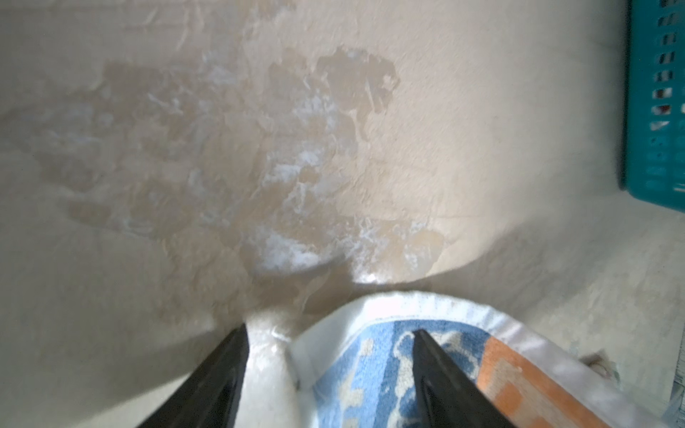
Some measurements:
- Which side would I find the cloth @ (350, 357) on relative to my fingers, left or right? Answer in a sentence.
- The side of the gripper that the cloth @ (350, 357) is on is the right.
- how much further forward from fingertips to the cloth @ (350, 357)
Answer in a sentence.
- The fingertips would draw even with the cloth @ (350, 357) after a forward move of 9 millimeters.
